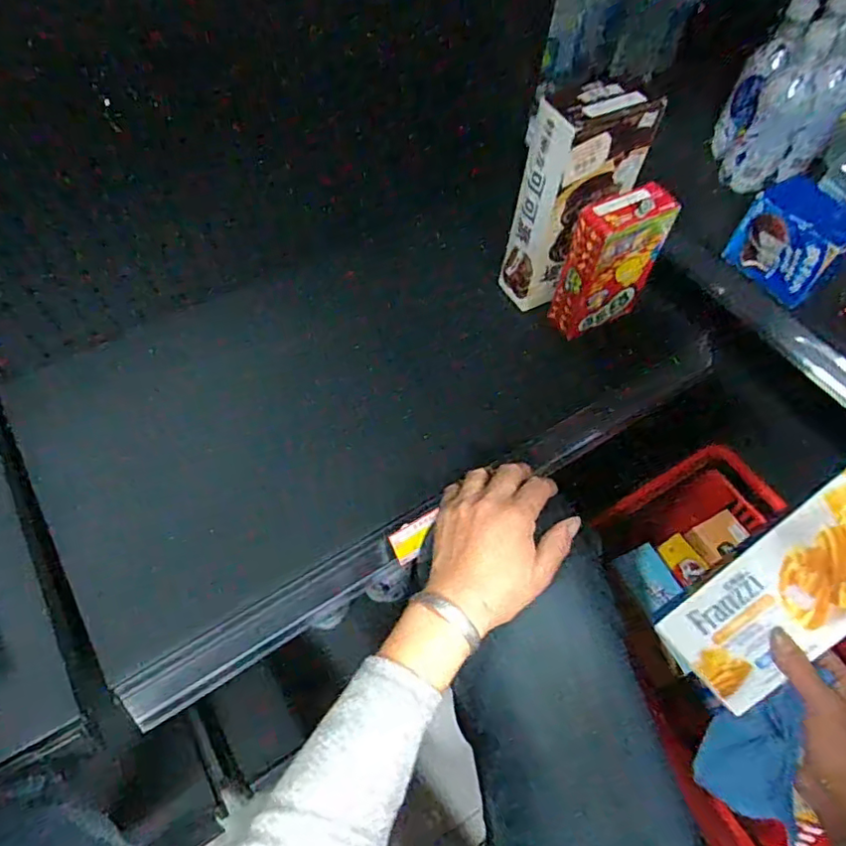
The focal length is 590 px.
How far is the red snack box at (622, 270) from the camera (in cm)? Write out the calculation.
Edges: (648, 182), (571, 339)
Physical span ~ 18.6 cm
Apparent span = sqrt((648 - 571)**2 + (339 - 182)**2) = 175 px
Distance = focal length * physical span / apparent span = 590 * 18.6 / 175 = 62.7 cm
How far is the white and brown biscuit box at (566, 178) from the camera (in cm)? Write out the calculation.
Edges: (611, 82), (523, 312)
Physical span ~ 25.8 cm
Apparent span = sqrt((611 - 523)**2 + (312 - 82)**2) = 246 px
Distance = focal length * physical span / apparent span = 590 * 25.8 / 246 = 61.9 cm
